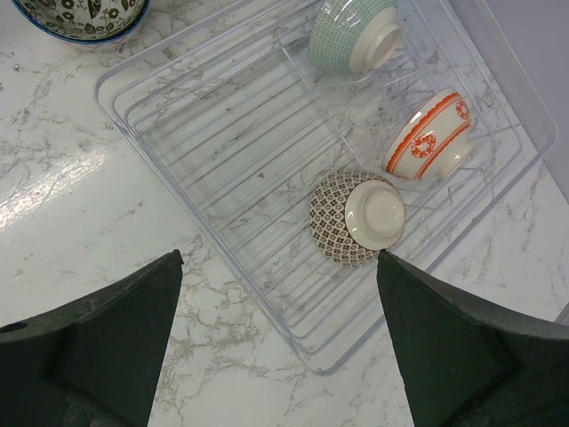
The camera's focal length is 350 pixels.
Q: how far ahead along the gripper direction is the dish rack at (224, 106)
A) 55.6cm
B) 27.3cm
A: B
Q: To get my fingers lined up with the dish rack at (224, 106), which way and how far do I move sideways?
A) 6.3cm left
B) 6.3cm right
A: A
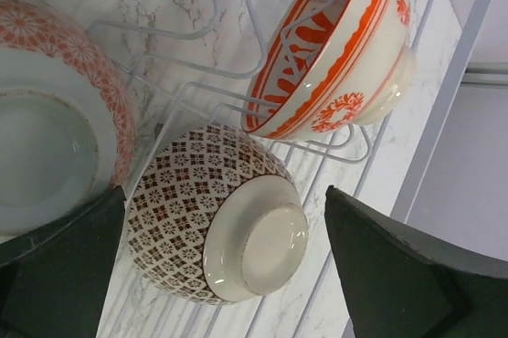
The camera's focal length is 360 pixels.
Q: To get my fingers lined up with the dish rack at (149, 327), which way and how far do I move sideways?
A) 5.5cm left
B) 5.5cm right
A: A
